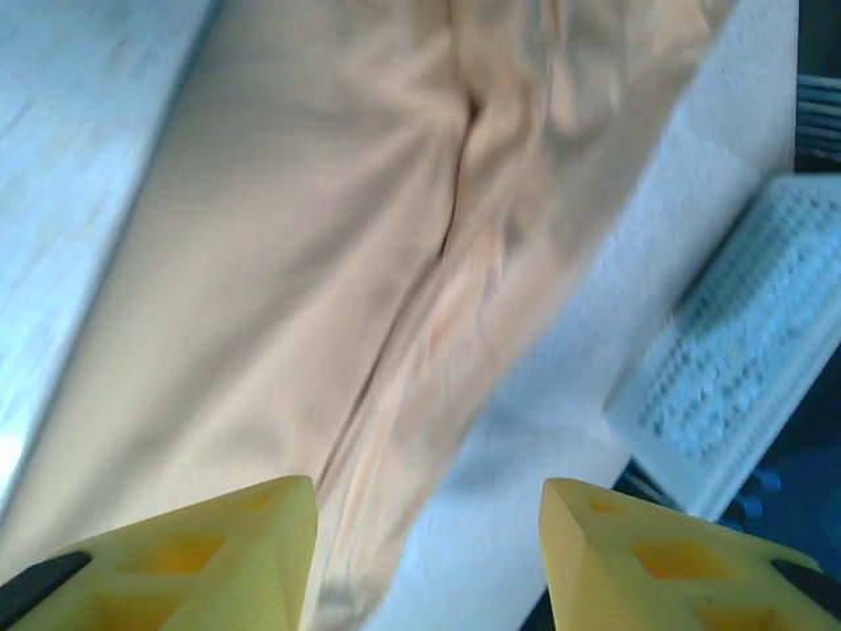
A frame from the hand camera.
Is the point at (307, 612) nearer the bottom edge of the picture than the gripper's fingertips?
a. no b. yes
b
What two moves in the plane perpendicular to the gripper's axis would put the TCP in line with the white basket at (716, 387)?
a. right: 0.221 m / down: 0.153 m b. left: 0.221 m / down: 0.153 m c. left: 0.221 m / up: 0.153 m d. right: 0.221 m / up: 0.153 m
a
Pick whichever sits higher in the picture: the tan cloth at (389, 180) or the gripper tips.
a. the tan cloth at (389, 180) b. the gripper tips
a
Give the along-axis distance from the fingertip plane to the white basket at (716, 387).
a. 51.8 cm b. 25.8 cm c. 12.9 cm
b
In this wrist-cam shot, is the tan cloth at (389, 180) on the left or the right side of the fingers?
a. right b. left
b
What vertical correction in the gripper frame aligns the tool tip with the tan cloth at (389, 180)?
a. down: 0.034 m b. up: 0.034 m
b
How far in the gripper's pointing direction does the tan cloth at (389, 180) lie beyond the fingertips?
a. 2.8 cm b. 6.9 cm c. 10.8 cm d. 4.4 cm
c
